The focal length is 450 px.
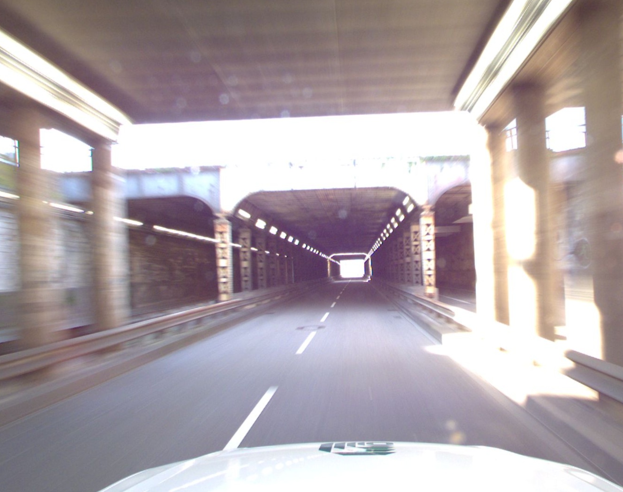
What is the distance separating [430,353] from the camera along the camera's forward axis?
27.3 ft

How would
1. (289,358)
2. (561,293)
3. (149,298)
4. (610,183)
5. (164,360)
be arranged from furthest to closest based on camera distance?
(149,298), (164,360), (289,358), (561,293), (610,183)

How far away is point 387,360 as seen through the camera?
25.6ft

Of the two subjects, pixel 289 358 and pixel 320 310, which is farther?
pixel 320 310

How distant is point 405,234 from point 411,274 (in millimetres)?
2152

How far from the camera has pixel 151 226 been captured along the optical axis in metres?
24.6

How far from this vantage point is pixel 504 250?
27.7 feet

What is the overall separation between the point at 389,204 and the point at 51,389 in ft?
57.5

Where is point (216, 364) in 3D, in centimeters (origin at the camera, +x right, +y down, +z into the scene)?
(-169, 214, 834)

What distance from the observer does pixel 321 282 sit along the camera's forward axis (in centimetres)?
5662

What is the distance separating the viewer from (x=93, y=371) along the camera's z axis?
297 inches

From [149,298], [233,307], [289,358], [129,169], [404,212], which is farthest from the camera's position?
[149,298]

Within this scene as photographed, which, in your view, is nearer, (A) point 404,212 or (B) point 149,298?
(A) point 404,212

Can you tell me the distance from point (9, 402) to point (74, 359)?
155cm

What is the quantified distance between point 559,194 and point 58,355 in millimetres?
7469

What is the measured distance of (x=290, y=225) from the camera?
2947cm

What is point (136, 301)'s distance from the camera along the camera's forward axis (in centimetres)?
2335

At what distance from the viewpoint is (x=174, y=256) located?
2862 cm

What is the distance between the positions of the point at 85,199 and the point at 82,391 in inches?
160

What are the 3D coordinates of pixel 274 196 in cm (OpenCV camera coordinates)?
(-138, -194, 1837)

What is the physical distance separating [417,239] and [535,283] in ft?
46.2

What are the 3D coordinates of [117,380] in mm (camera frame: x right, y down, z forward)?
(-3100, 2169, 7564)

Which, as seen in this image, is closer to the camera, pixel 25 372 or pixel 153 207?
pixel 25 372
